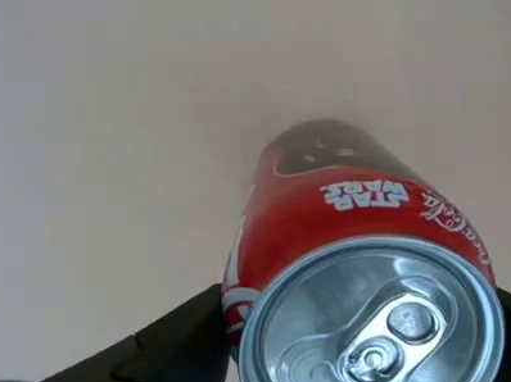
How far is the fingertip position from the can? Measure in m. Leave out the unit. 0.029
